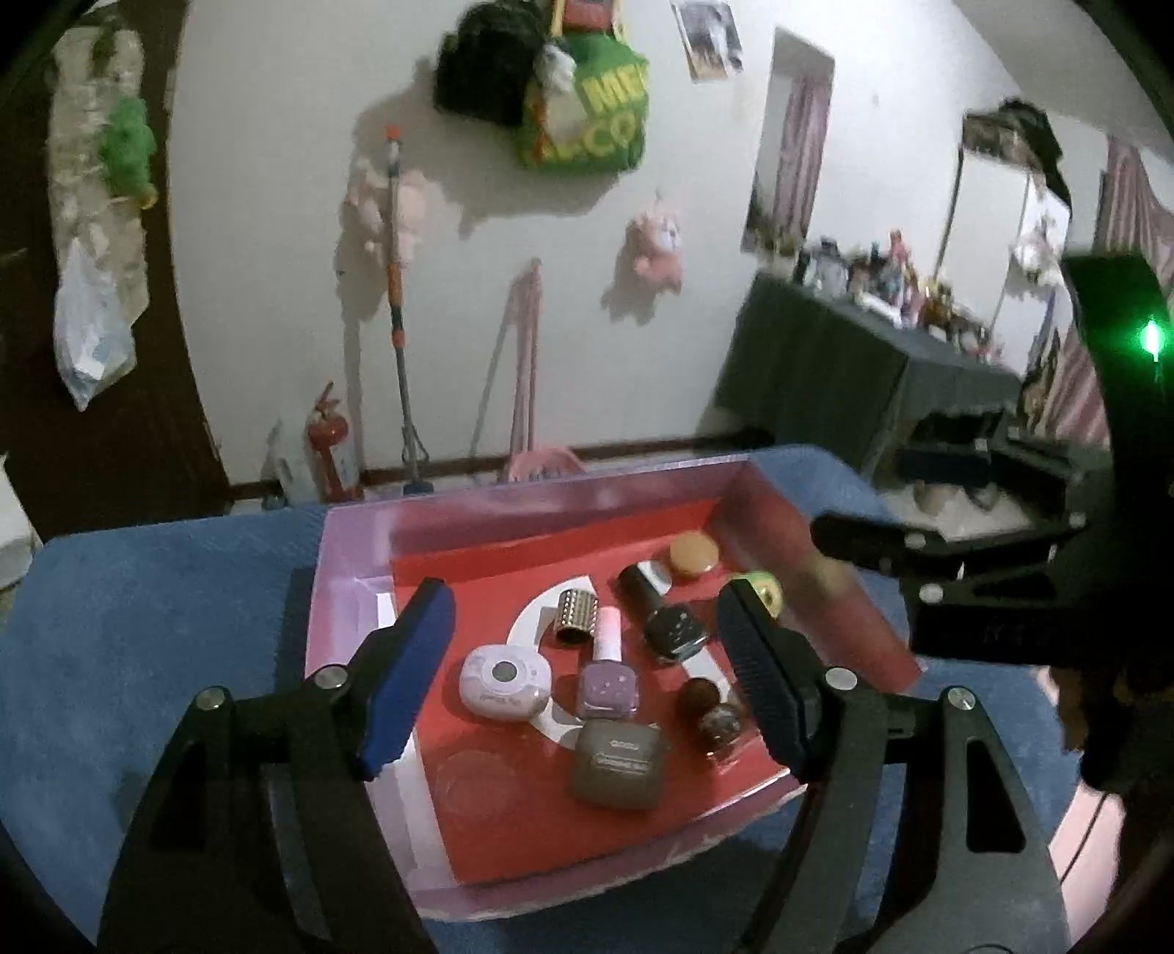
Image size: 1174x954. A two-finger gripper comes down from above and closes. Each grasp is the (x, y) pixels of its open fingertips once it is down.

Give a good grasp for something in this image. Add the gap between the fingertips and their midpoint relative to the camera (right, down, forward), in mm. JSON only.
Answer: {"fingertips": [[503, 750], [508, 635]], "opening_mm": 78, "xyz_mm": [-44, 128, 238]}

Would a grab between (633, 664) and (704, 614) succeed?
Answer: Yes

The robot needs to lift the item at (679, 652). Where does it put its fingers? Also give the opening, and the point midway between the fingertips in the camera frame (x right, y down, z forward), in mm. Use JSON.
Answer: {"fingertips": [[613, 576], [701, 660]], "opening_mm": 89, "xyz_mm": [49, 101, 293]}

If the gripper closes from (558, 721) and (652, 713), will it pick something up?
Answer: Yes

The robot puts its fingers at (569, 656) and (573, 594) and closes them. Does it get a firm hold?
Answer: Yes

